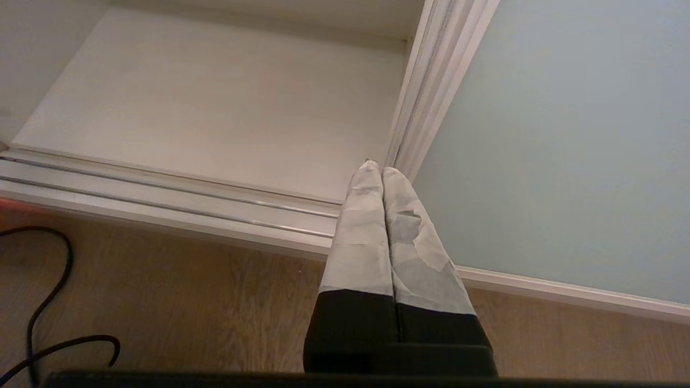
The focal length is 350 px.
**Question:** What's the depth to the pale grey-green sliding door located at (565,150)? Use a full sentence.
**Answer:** The pale grey-green sliding door located at (565,150) has a depth from the camera of 32.2 cm.

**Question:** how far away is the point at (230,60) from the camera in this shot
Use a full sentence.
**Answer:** The point at (230,60) appears at a camera distance of 82.9 cm.

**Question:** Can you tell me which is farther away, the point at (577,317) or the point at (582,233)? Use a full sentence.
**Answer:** Comparing how far the point at (577,317) and the point at (582,233) are from the camera, the farther is the point at (577,317).

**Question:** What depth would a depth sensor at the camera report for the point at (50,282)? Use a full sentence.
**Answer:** From the viewpoint of this photo, the point at (50,282) is 66.4 cm away.

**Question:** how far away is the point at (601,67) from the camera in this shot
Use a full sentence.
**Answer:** Looking through the camera, the point at (601,67) is about 23.9 cm away.

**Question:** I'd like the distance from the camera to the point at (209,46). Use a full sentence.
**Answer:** The point at (209,46) has a depth from the camera of 84.1 cm.

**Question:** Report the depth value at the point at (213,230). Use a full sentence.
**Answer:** Relative to the camera, the point at (213,230) sits at a depth of 68.3 cm.

